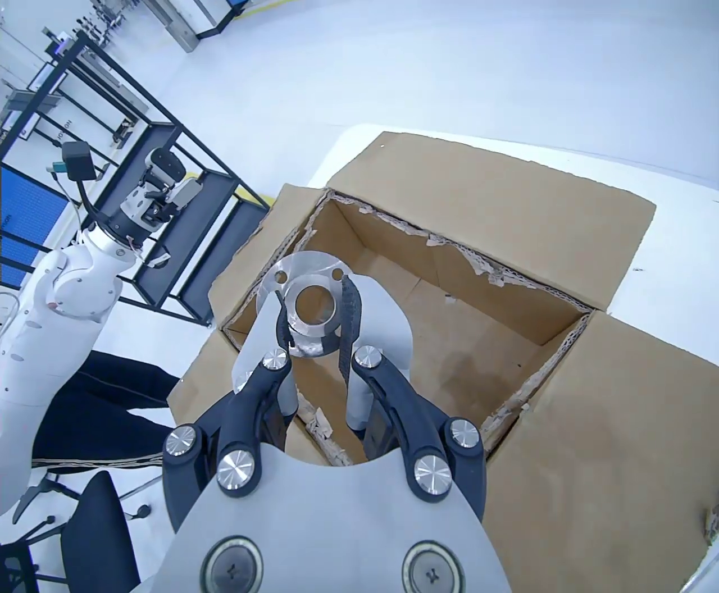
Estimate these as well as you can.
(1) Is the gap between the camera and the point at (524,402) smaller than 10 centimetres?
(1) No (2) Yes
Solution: (1)
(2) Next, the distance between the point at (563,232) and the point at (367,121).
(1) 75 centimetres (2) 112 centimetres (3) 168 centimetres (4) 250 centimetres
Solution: (3)
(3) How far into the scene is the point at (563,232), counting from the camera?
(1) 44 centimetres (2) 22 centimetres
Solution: (2)
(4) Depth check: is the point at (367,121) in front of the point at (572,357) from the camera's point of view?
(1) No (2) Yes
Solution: (1)
